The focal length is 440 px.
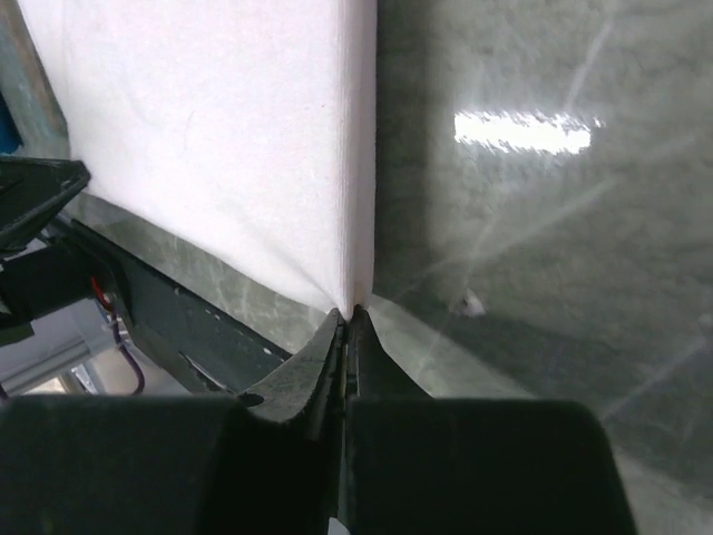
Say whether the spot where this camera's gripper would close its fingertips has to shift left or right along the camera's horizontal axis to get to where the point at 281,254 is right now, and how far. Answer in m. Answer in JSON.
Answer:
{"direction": "left", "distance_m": 0.029}

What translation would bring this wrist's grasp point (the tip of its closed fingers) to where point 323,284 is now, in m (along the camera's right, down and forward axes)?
(-0.010, -0.011, 0.011)

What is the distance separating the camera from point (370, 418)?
33 millimetres

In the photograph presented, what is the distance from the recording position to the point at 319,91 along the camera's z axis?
12.9 centimetres

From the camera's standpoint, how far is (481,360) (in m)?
0.142

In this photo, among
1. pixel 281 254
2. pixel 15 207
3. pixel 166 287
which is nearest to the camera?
pixel 281 254

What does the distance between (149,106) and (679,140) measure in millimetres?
214

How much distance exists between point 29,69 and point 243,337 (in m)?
0.279

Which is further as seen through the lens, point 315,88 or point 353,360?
point 315,88

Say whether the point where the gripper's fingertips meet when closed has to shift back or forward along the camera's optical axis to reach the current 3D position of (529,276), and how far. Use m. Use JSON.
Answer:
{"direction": "back", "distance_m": 0.032}

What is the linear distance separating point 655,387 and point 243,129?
15.3 cm

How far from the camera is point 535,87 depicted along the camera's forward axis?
0.096m

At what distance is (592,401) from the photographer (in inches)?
4.74

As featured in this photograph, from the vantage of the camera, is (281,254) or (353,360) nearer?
(353,360)

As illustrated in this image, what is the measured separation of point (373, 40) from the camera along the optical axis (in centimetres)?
11.7

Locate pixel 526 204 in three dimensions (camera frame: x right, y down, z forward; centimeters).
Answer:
(4.0, -1.5, 10.9)

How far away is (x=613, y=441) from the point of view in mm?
121

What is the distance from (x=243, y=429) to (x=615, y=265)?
0.094m

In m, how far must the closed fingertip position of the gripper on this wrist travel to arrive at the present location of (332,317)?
0.017

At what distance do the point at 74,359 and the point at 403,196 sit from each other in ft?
2.677

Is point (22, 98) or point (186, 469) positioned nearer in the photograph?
point (186, 469)

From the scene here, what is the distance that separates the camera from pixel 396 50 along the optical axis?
11.6 centimetres

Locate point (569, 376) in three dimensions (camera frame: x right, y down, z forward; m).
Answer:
(0.057, 0.031, 0.122)

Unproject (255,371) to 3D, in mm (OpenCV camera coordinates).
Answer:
(-68, 66, 272)

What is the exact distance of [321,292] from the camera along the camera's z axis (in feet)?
0.545

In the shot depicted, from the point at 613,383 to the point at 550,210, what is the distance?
49 mm

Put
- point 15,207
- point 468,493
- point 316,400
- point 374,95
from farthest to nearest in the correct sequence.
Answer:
point 15,207 > point 374,95 > point 316,400 > point 468,493
